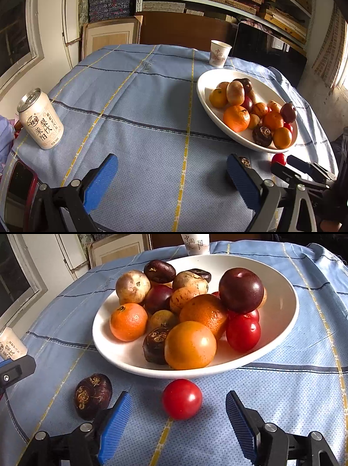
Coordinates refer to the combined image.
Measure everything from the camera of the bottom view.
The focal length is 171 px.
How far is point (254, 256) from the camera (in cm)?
32.8
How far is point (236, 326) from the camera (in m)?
0.131
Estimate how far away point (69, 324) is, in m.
0.294
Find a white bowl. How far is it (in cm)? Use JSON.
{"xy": [283, 327], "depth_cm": 12.3}
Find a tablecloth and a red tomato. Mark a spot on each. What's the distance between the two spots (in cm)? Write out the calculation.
Tablecloth: pixel (316, 382), depth ≈ 11.6 cm
Red tomato: pixel (181, 399), depth ≈ 11.5 cm
Difference across the image ≈ 12.4 cm
Depth difference = 11.6 − 11.5 = 0.1 cm
Straight-line distance = √(difference across the image² + depth difference²) = √(12.4² + 0.1²) = 12.4 cm
